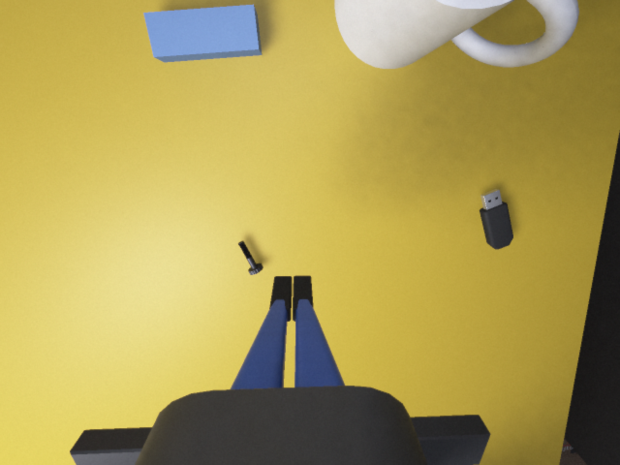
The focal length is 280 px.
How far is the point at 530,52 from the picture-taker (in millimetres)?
132

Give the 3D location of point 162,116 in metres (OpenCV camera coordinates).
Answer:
(-0.101, -0.079, 0.190)

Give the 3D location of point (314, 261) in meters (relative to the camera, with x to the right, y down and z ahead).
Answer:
(0.004, 0.024, 0.230)

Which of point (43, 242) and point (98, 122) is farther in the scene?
point (43, 242)

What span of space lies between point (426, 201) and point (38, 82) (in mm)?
280

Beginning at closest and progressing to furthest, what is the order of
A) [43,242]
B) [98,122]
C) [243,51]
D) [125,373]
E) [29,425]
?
[243,51] → [98,122] → [43,242] → [125,373] → [29,425]

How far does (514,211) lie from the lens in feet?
0.722

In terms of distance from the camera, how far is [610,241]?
44.5 centimetres

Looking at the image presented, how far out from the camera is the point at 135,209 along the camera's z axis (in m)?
0.211

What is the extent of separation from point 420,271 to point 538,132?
0.132 m

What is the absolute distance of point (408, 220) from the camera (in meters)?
0.220

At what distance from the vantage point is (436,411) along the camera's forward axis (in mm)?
295

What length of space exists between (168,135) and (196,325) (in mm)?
162

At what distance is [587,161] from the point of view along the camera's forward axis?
208mm

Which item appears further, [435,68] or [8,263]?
[8,263]

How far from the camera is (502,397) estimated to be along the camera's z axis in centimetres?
29.0

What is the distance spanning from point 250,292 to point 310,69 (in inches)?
6.94
